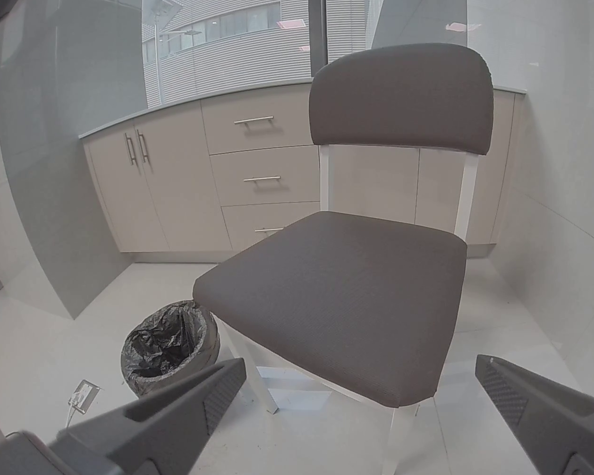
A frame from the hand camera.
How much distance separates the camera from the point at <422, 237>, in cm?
41.2
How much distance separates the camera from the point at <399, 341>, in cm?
21.7
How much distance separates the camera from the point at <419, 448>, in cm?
40.5
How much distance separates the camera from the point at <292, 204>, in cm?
100.2
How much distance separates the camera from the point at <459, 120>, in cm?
33.3
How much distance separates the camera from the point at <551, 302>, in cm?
50.8
